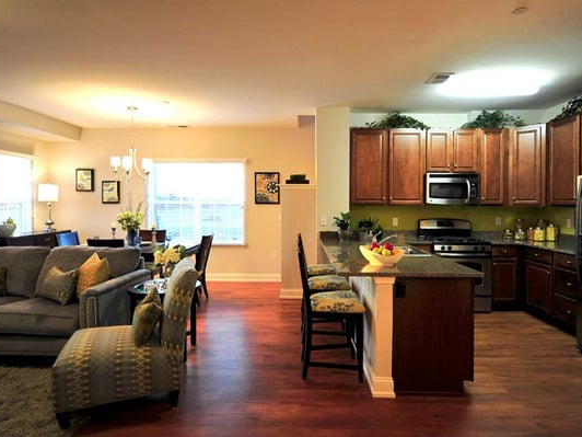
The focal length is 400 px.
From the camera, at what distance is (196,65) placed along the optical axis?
12.3ft

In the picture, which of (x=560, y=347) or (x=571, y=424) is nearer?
(x=571, y=424)

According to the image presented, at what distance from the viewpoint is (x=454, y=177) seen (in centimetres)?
522

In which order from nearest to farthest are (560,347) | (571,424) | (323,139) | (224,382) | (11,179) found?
(571,424) < (224,382) < (560,347) < (323,139) < (11,179)

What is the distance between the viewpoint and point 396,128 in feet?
17.4

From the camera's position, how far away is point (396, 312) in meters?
2.80

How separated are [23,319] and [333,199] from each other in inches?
140

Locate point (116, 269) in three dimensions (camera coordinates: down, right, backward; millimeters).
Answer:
(478, -1622, -3724)

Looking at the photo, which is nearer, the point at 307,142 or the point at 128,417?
the point at 128,417

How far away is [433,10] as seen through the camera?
2666 mm

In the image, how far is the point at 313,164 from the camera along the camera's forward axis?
22.3ft

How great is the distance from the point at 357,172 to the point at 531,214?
256 centimetres

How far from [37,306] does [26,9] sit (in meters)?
2.26

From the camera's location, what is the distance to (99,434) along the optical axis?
234 cm

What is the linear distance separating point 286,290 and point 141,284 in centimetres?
237

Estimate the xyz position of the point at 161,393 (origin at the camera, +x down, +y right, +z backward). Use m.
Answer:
(1.19, -0.88, -2.72)

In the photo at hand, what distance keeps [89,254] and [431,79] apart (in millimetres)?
3804

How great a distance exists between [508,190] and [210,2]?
4389 mm

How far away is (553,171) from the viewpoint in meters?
4.80

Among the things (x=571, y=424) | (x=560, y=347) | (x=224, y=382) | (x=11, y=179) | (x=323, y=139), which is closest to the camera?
(x=571, y=424)

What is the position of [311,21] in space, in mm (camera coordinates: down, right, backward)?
(-1404, 145, -2834)

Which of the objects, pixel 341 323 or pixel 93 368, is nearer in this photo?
pixel 93 368

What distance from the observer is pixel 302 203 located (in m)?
5.58
